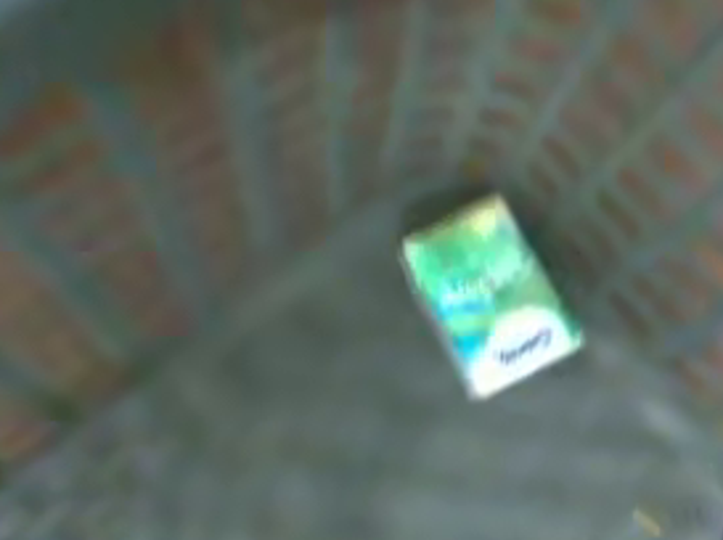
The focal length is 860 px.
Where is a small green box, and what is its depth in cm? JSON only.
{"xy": [488, 295], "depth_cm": 36.6}
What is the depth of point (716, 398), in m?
0.359
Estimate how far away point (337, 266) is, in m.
0.396
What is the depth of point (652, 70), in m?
0.278
